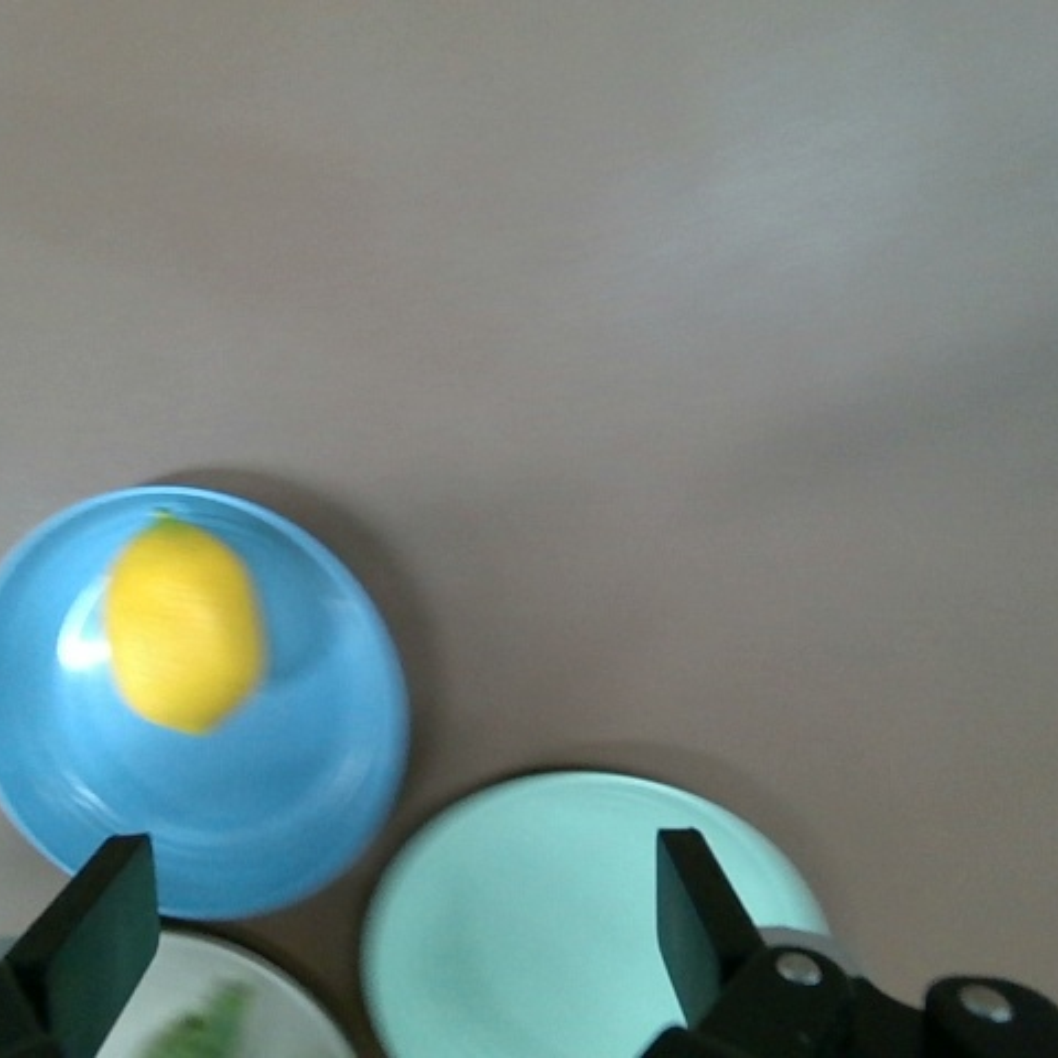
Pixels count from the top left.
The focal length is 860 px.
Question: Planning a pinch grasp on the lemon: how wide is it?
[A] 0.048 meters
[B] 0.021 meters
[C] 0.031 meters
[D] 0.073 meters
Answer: [D]

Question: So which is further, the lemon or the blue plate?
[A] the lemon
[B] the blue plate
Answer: [B]

